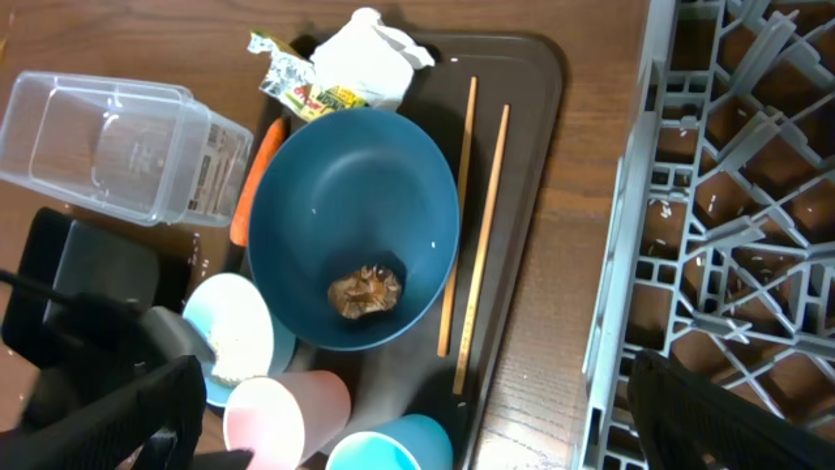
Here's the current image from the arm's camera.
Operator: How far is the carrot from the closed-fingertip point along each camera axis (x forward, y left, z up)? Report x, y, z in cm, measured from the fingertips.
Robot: (34.4, 14.1, 13.9)
